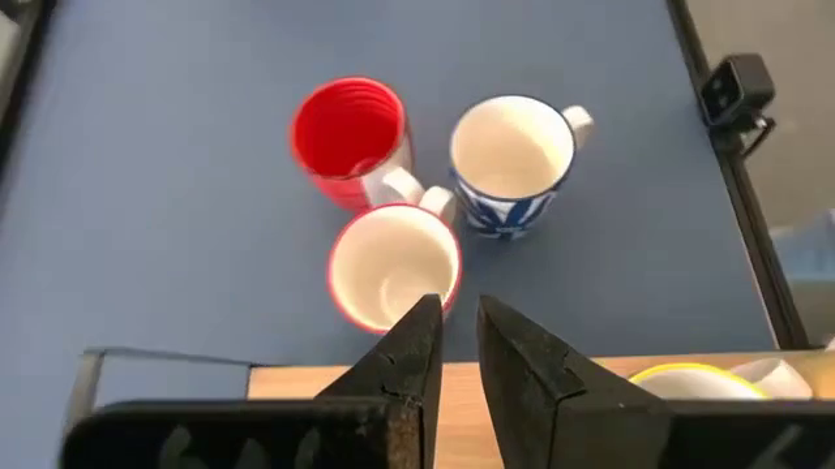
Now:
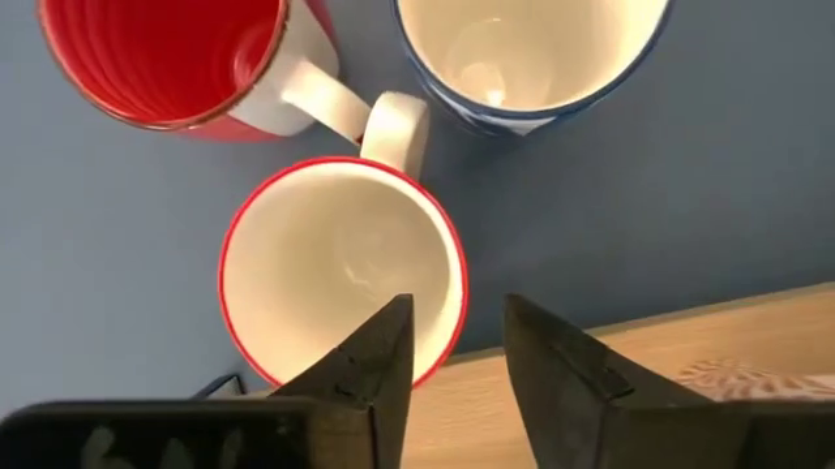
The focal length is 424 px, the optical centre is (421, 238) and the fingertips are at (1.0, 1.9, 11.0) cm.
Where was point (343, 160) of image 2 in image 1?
[410, 207]
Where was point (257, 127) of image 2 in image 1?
[363, 196]
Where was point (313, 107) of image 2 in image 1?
[399, 187]
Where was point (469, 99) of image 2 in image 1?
[477, 190]
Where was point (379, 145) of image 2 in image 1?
[427, 207]
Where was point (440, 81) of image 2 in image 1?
[465, 180]
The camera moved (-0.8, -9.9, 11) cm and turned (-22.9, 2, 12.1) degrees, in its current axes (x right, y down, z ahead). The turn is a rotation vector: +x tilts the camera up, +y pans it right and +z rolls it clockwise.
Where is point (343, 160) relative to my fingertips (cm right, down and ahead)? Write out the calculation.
Same point in image 1: (410, 207)
Lens distortion: small
With the camera's turn undone = (410, 207) rotated by (22.9, -2, -12.1) degrees = (366, 28)
Disparity in y = 28 - 160 = -132 px
Pixels from centre = 28 - 238 = -210 px
Depth = (focal length × move down - pixels from centre × move ahead) / disparity = (424 × (-9.9) - (-210) × 11) / (-132) = (-4197.6 - (-2310)) / (-132) = -1887.6 / (-132) = 14.3 cm
Right of the camera = (x - centre x) × depth / focal length = (343 - 421) × 14.3 / 424 = -2.6 cm
Down from the camera = (y - centre y) × depth / focal length = (160 - 238) × 14.3 / 424 = -2.6 cm
Offset = (right, down, depth) - fingertips = (-2.6, -2.6, 14.3) - (1.0, 1.9, 11.0) = (-3.6, -4.5, 3.3) cm
Would closing now pinch that exact spot? no
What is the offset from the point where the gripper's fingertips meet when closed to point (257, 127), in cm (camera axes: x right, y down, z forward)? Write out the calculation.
Same point in image 1: (363, 196)
Lens distortion: small
With the camera's turn undone = (363, 196) rotated by (22.9, -2, -12.1) degrees = (311, 25)
Disparity in y = 25 - 127 = -102 px
Pixels from centre = 25 - 238 = -213 px
Depth = (focal length × move down - pixels from centre × move ahead) / disparity = (424 × (-9.9) - (-213) × 11) / (-102) = (-4197.6 - (-2343)) / (-102) = -1854.6 / (-102) = 18.2 cm
Right of the camera = (x - centre x) × depth / focal length = (257 - 421) × 18.2 / 424 = -7.0 cm
Down from the camera = (y - centre y) × depth / focal length = (127 - 238) × 18.2 / 424 = -4.8 cm
Offset = (right, down, depth) - fingertips = (-7.0, -4.8, 18.2) - (1.0, 1.9, 11.0) = (-8.0, -6.7, 7.2) cm
Would closing now pinch that exact spot? no
